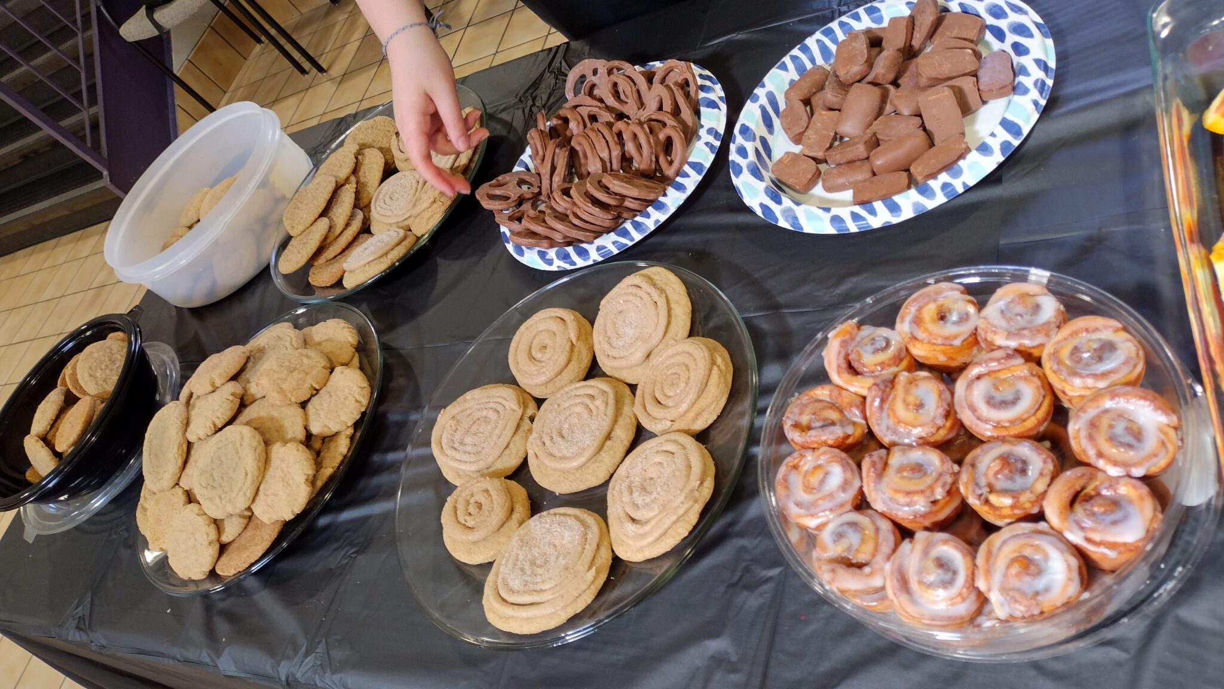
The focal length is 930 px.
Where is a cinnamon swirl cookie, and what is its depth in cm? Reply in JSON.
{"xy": [547, 570], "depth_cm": 60.0}
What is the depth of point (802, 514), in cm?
51.8
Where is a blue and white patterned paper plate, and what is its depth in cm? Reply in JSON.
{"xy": [657, 209], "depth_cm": 74.7}
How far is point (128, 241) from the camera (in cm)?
108.1
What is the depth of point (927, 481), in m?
0.486
